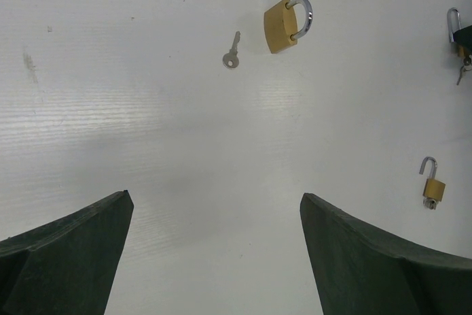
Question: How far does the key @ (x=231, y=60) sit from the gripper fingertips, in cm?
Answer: About 22.8 cm from the key @ (x=231, y=60).

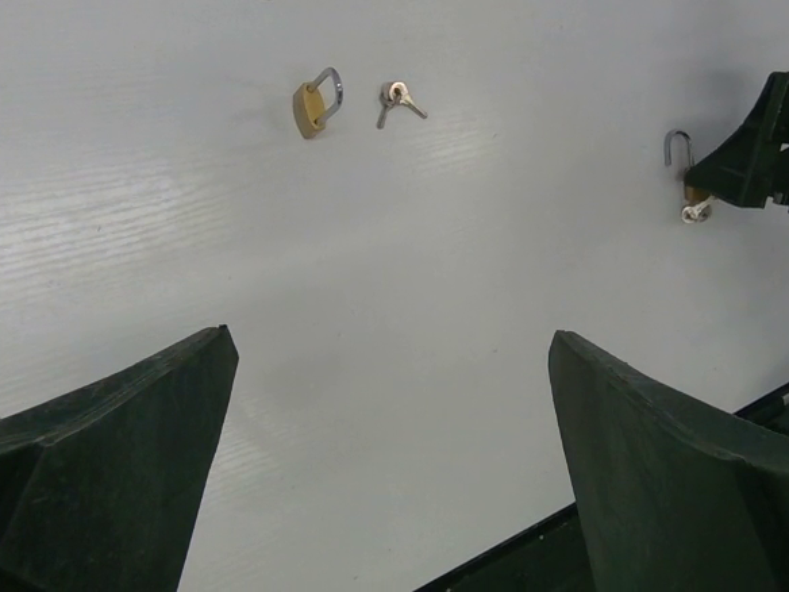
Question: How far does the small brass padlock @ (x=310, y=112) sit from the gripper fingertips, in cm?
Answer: About 24.9 cm from the small brass padlock @ (x=310, y=112).

